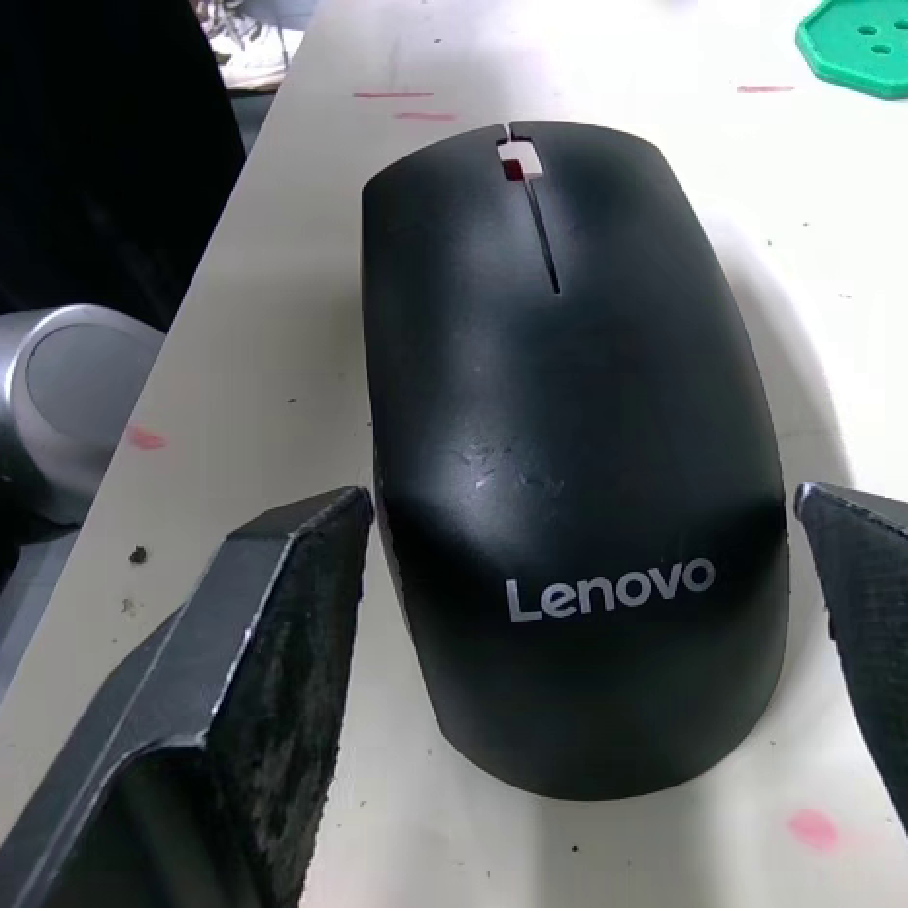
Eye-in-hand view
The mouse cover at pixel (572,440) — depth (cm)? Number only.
10.2
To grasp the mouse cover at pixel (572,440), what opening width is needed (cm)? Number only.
6.0
